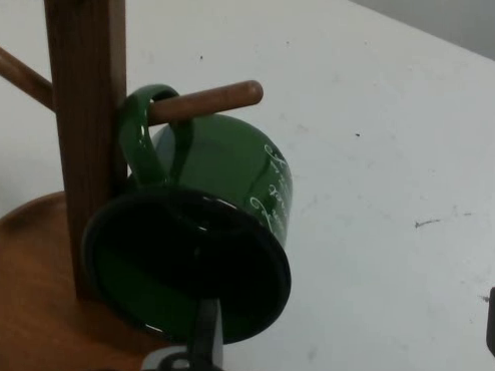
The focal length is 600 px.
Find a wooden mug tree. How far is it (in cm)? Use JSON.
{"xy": [34, 323], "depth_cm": 32.3}
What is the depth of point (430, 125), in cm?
51.4
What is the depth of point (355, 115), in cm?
50.5
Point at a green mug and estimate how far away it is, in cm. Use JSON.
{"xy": [194, 231], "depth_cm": 31.9}
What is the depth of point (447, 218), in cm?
44.6
